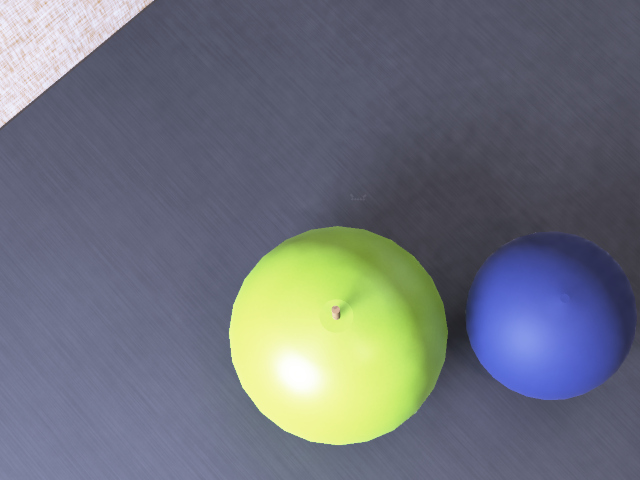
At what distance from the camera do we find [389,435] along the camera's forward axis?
1.310 ft

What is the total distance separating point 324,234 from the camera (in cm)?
36.3

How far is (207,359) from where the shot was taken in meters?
0.41

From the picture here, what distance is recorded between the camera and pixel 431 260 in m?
0.41

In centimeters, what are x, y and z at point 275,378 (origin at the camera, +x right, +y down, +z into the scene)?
(-1.4, 4.3, 34.8)

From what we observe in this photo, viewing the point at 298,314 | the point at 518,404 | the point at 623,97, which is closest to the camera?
the point at 298,314

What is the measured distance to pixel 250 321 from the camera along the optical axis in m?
0.35

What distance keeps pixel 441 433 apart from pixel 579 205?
0.326 feet

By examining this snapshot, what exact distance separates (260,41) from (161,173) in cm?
6.5

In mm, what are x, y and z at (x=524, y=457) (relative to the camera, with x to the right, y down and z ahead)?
(72, 77, 396)

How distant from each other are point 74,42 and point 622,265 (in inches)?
34.49

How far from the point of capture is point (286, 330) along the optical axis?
34.5cm

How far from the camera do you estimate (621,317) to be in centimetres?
35.8

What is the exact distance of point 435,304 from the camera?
0.36 metres

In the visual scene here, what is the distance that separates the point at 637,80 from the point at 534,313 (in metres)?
0.13

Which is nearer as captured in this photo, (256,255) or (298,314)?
(298,314)

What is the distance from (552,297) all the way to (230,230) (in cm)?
12.8

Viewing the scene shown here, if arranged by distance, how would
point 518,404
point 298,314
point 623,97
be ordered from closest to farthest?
point 298,314, point 518,404, point 623,97

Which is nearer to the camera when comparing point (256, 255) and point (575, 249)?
point (575, 249)

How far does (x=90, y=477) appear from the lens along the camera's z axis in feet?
1.31

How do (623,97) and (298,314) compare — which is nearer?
(298,314)

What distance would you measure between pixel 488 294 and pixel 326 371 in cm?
6.2

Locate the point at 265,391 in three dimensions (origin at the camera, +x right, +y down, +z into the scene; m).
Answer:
(-0.017, 0.048, 0.353)
